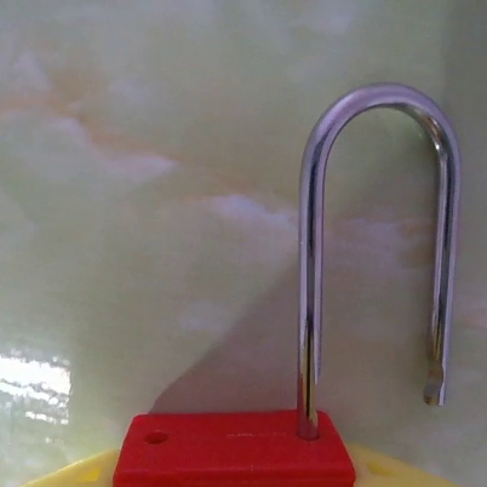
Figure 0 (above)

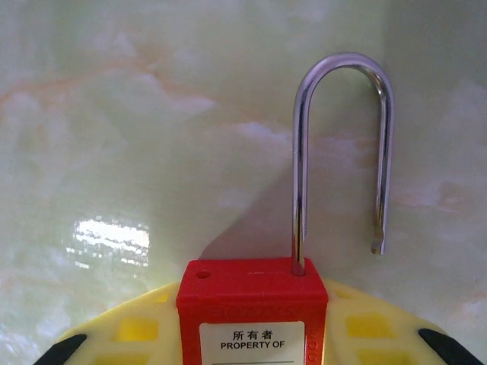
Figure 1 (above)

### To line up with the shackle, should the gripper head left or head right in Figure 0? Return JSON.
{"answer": "right"}

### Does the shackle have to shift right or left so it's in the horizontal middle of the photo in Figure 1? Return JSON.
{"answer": "left"}

